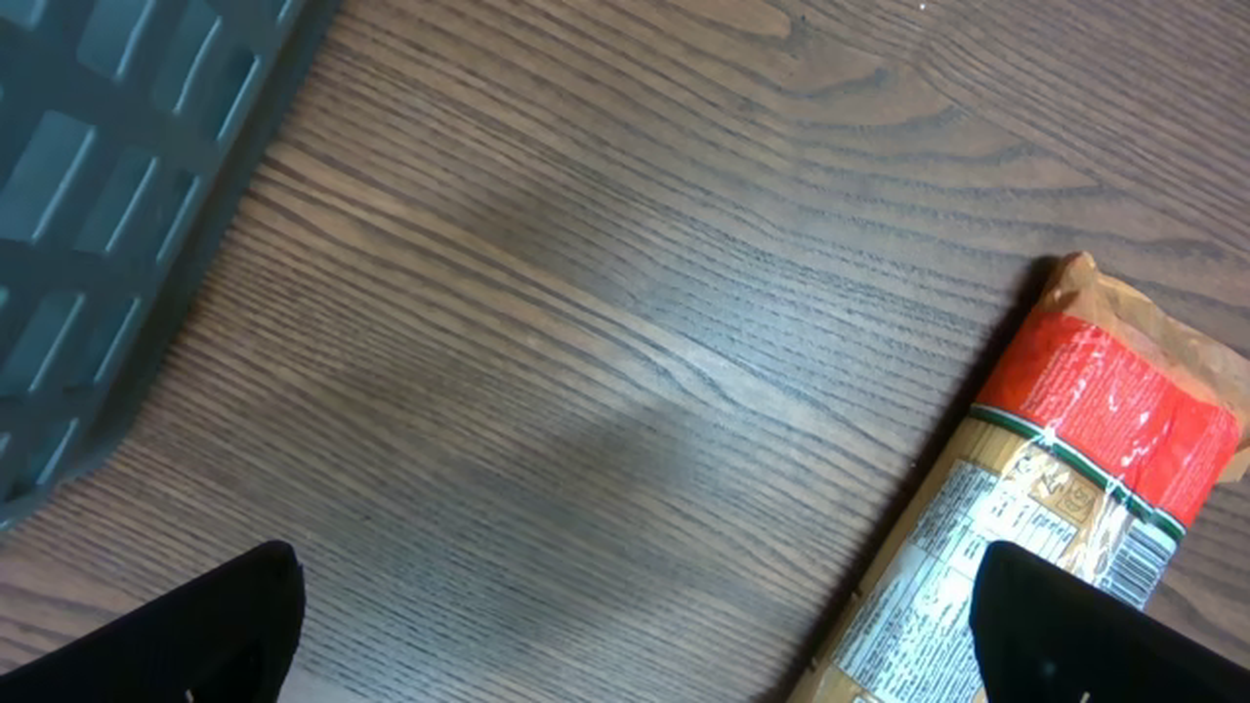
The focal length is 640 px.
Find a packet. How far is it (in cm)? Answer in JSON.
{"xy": [1100, 438], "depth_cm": 20.4}
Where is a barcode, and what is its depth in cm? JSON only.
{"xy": [1143, 553], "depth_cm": 20.7}
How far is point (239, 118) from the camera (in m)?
0.17
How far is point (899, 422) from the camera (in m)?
0.23
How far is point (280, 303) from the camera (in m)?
0.21
